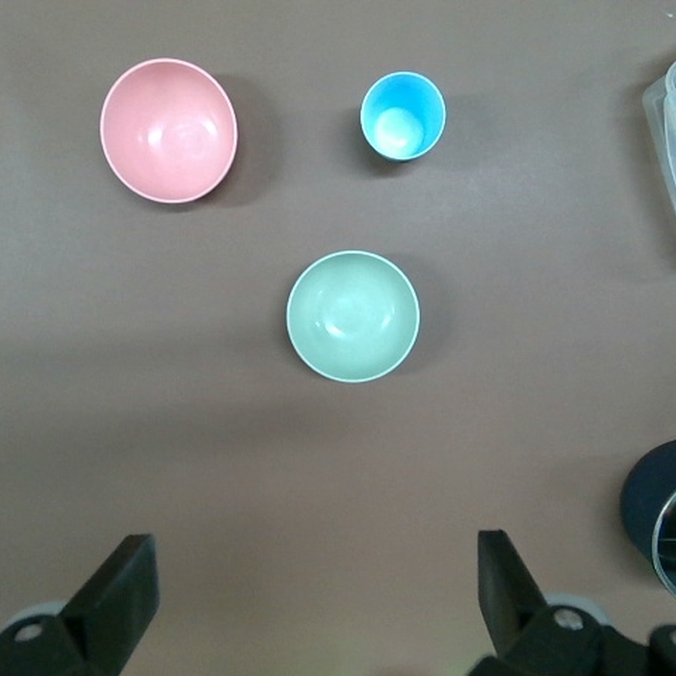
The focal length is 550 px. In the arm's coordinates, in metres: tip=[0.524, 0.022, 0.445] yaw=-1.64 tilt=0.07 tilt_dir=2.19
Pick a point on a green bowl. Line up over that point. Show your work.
Green bowl: pixel (354, 316)
Spot straight below the gripper: (364, 329)
Offset right in the image ≈ -0.010 m
Offset up in the image ≈ 0.015 m
Image right, in the arm's axes = (cos(yaw), sin(yaw)) = (cos(-1.64), sin(-1.64)) = (-0.069, -0.998)
Image up, in the arm's axes = (-sin(yaw), cos(yaw)) = (0.998, -0.069)
Move = offset right * image right + offset up * image up = -0.010 * (-0.069, -0.998) + 0.015 * (0.998, -0.069) = (0.016, 0.009) m
New position = tip + move = (0.524, 0.022) + (0.016, 0.009) = (0.540, 0.031) m
Length of the move = sqrt(0.016^2 + 0.009^2) = 0.018 m
Lined up to begin with (within 0.02 m)? 0.018 < 0.02, so yes
